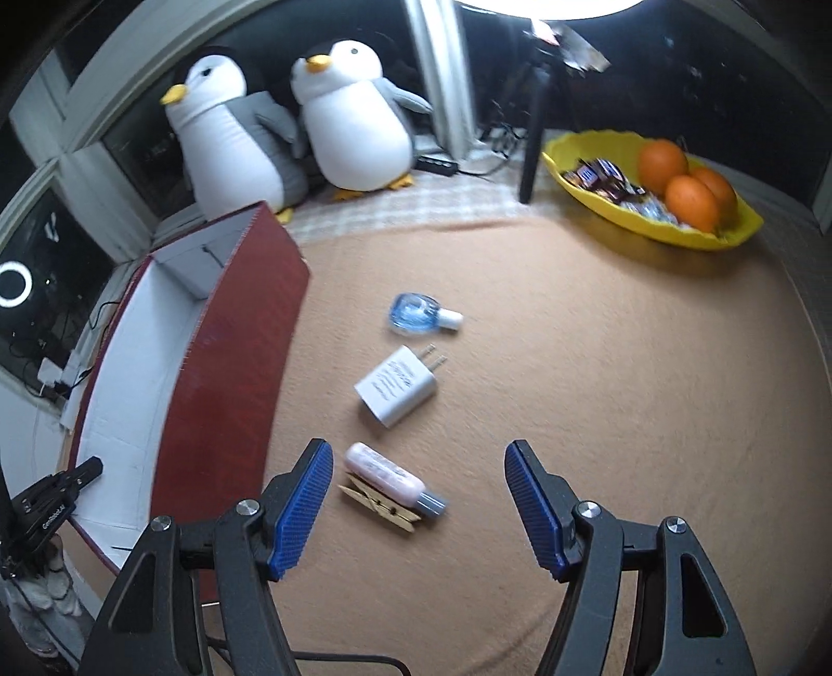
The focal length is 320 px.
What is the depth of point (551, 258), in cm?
26.7
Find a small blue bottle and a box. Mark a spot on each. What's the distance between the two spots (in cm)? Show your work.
Small blue bottle: at (419, 312), depth ≈ 25.0 cm
Box: at (234, 364), depth ≈ 20.2 cm
Difference in the image plane ≈ 13.7 cm
Depth difference = 25.0 - 20.2 = 4.8 cm
Straight-line distance = √(difference in the image plane² + depth difference²) = √(13.7² + 4.8²) = 14.5 cm
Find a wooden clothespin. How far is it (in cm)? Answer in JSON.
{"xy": [377, 507], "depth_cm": 18.9}
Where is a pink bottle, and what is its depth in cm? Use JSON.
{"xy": [393, 481], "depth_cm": 18.7}
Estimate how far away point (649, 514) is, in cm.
15.7
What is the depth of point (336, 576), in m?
0.180
